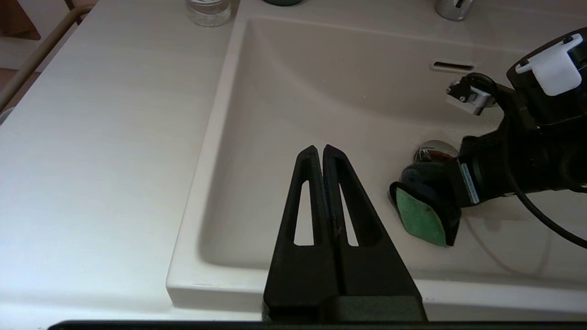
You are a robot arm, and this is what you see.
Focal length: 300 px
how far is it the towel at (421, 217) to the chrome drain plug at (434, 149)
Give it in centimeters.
13.6 cm
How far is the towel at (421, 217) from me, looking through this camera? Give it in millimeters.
353 mm
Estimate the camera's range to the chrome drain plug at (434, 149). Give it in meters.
0.440 m
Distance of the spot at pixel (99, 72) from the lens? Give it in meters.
0.385 m
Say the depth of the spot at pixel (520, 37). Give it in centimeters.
42.0 cm
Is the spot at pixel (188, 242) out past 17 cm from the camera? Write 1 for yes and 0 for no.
1
